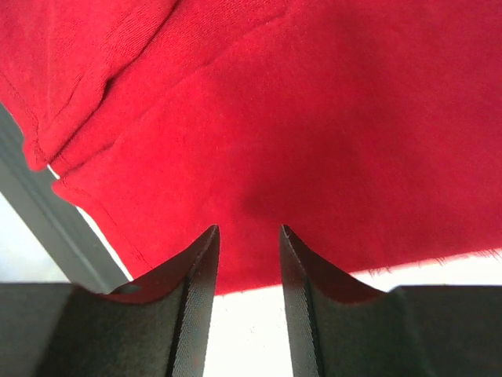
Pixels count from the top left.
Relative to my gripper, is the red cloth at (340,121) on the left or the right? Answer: The answer is right.
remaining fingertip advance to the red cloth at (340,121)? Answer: Approximately 2.1 centimeters.
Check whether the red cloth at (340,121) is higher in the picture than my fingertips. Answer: Yes.
